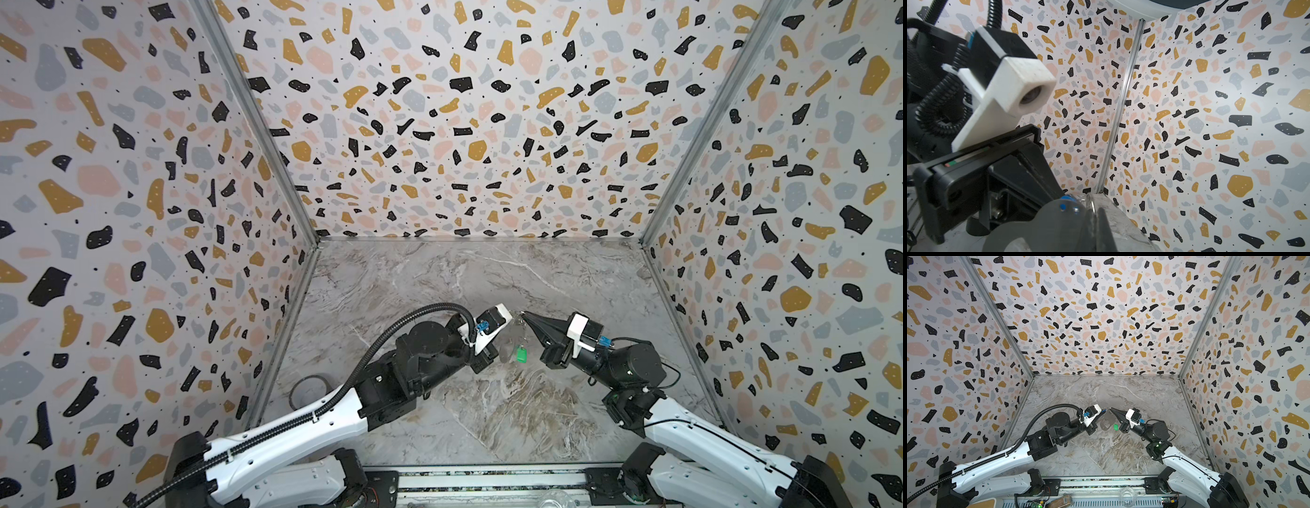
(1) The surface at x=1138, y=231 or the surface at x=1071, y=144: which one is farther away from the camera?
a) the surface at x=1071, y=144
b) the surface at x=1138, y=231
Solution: a)
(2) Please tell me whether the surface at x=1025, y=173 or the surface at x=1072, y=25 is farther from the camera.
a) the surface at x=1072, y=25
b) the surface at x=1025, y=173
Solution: a)
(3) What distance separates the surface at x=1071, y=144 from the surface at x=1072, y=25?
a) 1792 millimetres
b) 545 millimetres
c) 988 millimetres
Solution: b)
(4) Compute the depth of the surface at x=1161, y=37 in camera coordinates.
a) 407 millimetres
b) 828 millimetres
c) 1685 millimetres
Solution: b)
